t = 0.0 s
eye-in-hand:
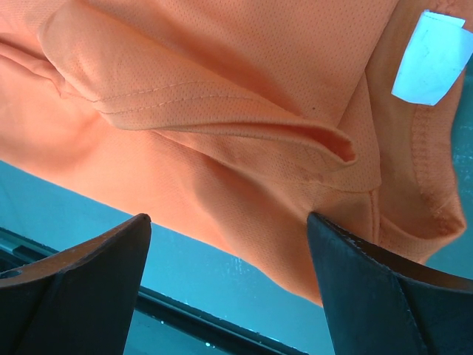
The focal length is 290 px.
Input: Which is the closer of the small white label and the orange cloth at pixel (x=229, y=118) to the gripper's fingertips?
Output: orange cloth
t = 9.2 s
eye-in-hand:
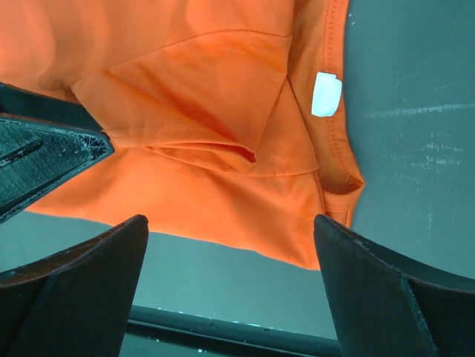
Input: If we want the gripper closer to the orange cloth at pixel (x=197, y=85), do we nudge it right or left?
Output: left
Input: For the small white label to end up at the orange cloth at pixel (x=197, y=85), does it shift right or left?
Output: left
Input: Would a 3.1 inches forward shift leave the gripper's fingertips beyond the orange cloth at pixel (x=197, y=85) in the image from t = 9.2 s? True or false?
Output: False
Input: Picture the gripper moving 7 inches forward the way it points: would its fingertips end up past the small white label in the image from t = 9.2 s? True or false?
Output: True
